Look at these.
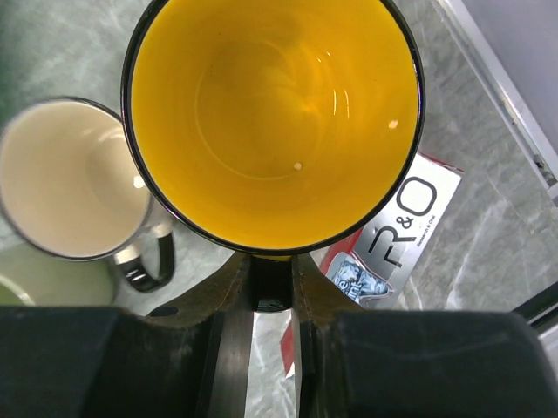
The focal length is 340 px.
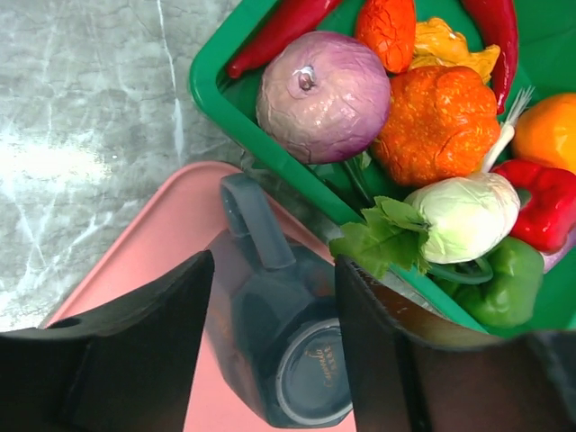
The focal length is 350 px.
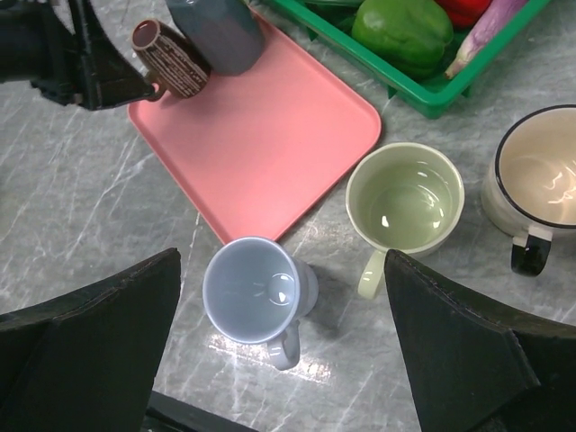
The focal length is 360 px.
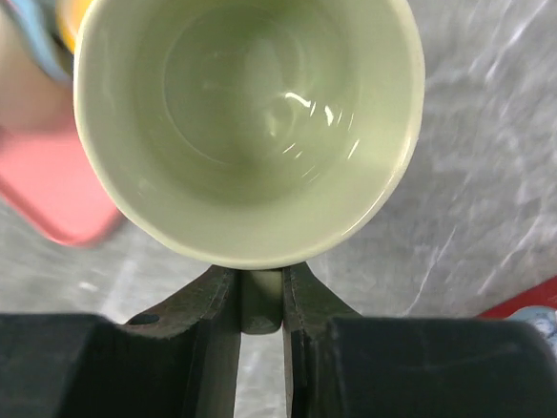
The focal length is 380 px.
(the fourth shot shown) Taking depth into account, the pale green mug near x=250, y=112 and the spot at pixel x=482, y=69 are 10.0 inches apart.
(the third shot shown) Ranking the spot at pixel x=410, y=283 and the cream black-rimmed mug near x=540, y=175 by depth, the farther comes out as the cream black-rimmed mug near x=540, y=175.
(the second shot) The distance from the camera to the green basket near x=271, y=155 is 6.9 inches.
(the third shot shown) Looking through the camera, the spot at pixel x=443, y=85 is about 14.1 inches away.
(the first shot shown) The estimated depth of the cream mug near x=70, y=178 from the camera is 9.1 inches.
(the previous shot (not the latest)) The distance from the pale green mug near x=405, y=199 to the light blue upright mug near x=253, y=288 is 6.8 inches.
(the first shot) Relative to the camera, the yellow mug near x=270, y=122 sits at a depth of 5.9 inches.
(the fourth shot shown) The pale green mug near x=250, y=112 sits 6.1 inches from the camera.
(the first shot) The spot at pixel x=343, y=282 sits 9.5 inches from the camera.
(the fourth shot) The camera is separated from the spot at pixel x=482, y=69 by 12.3 inches.
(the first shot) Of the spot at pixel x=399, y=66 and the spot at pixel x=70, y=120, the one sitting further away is the spot at pixel x=70, y=120.
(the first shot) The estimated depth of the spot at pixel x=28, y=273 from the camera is 8.0 inches.
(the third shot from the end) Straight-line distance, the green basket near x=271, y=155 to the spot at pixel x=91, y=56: 4.6 inches.
